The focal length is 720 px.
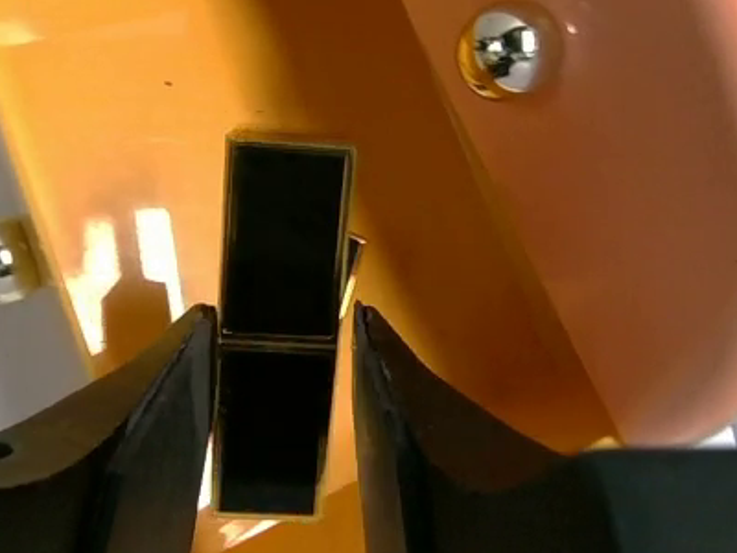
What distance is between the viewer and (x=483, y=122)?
0.19m

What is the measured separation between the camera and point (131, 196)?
0.23 m

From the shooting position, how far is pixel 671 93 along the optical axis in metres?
0.15

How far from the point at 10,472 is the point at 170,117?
19.2 cm

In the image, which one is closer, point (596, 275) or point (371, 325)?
point (371, 325)

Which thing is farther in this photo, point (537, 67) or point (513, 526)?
point (537, 67)

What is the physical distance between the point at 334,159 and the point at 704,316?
0.300 ft

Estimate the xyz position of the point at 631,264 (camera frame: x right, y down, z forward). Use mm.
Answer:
(62, -3, 175)

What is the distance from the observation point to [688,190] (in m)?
0.16

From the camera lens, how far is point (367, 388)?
12.0 centimetres

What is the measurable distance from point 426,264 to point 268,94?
0.08m

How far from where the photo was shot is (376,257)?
0.26 m

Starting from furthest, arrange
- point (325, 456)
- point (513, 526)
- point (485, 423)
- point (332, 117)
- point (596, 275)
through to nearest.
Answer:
1. point (332, 117)
2. point (596, 275)
3. point (325, 456)
4. point (485, 423)
5. point (513, 526)

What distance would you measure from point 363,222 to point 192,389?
14.7 cm

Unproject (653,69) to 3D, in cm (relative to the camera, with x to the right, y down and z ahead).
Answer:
(5.8, -4.2, 15.0)

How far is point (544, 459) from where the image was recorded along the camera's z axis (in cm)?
7.6

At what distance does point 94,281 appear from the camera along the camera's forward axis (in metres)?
0.22

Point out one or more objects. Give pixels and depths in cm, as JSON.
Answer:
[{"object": "open drawer", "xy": [74, 28], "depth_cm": 22.8}]
